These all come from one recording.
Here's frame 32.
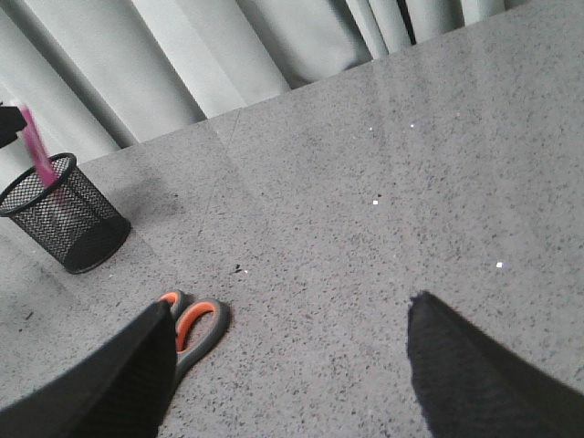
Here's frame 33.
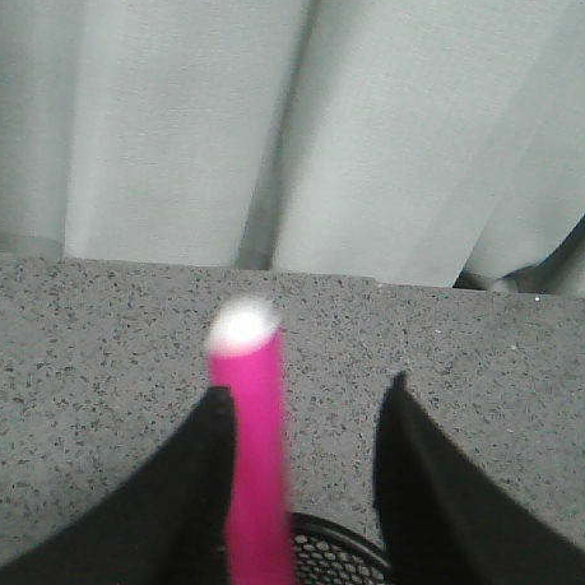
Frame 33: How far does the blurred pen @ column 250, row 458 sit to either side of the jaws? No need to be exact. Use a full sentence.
In the left-right direction, the blurred pen @ column 250, row 458 is displaced from the claw by 9 mm to the left.
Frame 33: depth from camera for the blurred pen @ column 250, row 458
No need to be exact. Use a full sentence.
From the lens, the blurred pen @ column 250, row 458 is about 88 mm away.
